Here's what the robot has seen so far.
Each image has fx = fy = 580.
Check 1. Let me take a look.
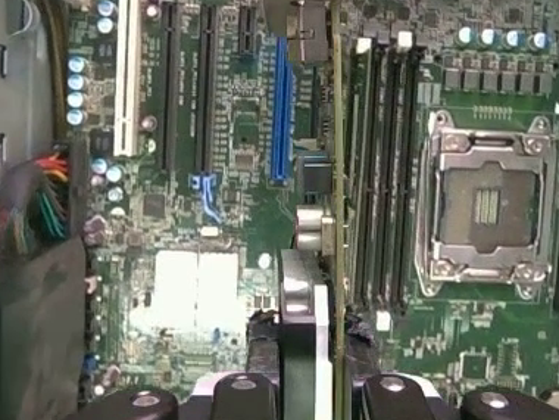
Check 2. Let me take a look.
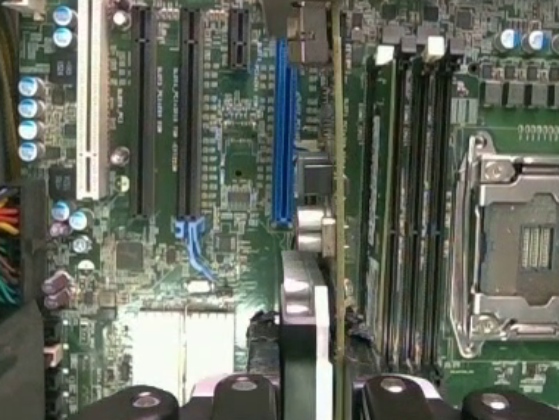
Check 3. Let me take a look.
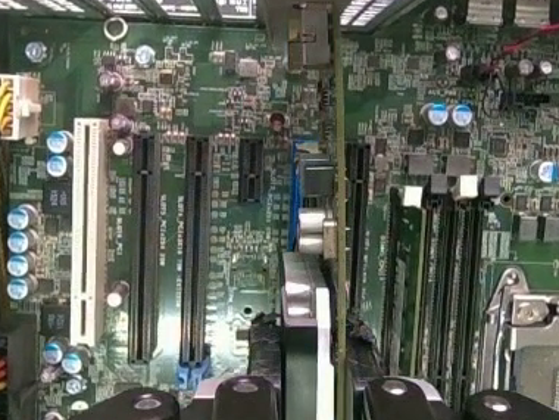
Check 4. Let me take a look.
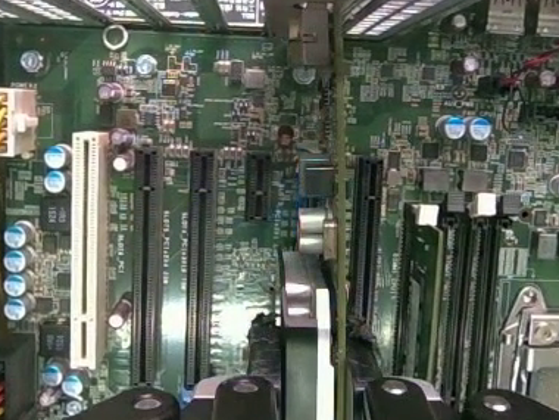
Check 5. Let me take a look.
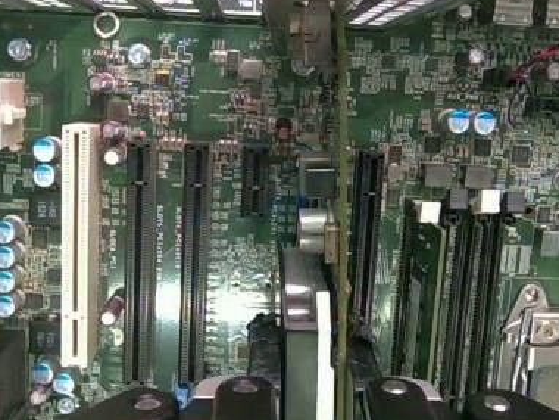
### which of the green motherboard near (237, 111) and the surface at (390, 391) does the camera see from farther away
In terms of distance to the camera, between the green motherboard near (237, 111) and the surface at (390, 391) the larger belongs to the green motherboard near (237, 111).

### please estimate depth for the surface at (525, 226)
The surface at (525, 226) sits 22.0 centimeters from the camera.

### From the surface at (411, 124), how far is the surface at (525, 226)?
A string stretched from the surface at (411, 124) to the surface at (525, 226) would measure 5.9 centimeters.

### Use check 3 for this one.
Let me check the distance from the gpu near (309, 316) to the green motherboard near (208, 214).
The estimated distance from the green motherboard near (208, 214) to the gpu near (309, 316) is 10.1 centimeters.

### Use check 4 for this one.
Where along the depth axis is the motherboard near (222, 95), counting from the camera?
The motherboard near (222, 95) sits 21.3 centimeters from the camera.

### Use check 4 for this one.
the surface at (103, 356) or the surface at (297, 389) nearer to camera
Depth-wise, of the surface at (103, 356) and the surface at (297, 389), the nearer is the surface at (297, 389).

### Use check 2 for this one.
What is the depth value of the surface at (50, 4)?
From the lens, the surface at (50, 4) is about 24.0 centimeters away.

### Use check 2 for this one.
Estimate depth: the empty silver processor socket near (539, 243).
Along the camera's viewing axis, the empty silver processor socket near (539, 243) is 26.3 centimeters out.

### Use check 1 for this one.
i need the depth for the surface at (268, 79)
From the lens, the surface at (268, 79) is about 30.8 centimeters away.

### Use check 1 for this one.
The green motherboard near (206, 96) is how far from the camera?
Measured from the camera, the green motherboard near (206, 96) is 30.2 centimeters away.

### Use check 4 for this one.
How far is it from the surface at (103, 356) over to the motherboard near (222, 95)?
Measured in 3D, the distance from the surface at (103, 356) to the motherboard near (222, 95) is 11.0 centimeters.

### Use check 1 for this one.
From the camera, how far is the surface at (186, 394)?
The estimated depth of the surface at (186, 394) from the camera is 33.3 centimeters.

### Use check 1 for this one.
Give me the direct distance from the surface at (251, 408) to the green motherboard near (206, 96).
The real-world distance between the surface at (251, 408) and the green motherboard near (206, 96) is approximately 22.5 centimeters.

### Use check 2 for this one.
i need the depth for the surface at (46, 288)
The surface at (46, 288) sits 24.9 centimeters from the camera.

